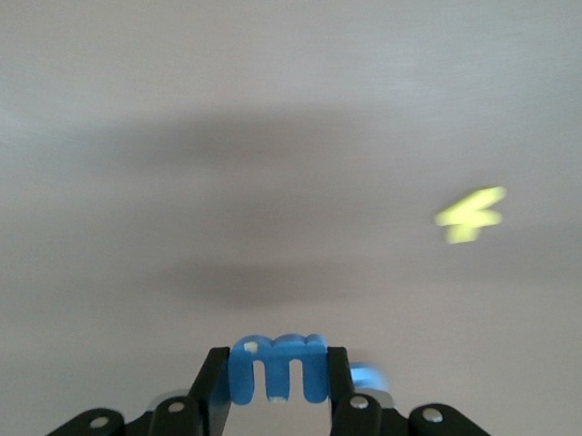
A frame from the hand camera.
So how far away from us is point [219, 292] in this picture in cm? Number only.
28.0
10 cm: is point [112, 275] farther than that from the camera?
yes
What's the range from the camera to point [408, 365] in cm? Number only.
28.2
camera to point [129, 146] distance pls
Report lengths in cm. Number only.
25.9
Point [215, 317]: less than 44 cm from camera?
yes
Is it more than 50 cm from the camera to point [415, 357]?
no
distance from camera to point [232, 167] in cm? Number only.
25.7
